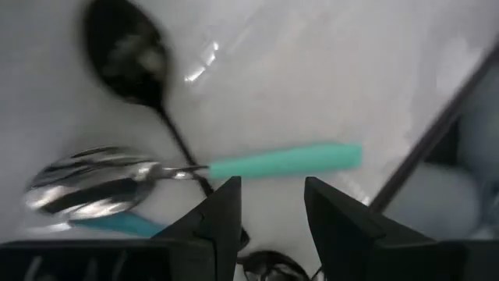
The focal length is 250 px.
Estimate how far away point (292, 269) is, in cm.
20.3
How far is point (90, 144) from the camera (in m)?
0.14
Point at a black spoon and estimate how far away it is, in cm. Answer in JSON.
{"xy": [125, 48], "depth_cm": 12.3}
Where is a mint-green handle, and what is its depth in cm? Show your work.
Position in the image: (282, 159)
Edges: (284, 149), (287, 175)
Apparent size = √((287 − 284)² + (175 − 149)²) = 26 px
Real size ≈ 1.9 cm
Distance = focal length × real size ÷ apparent size = 250 × 1.9 ÷ 26 = 18.3 cm
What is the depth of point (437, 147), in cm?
23.7
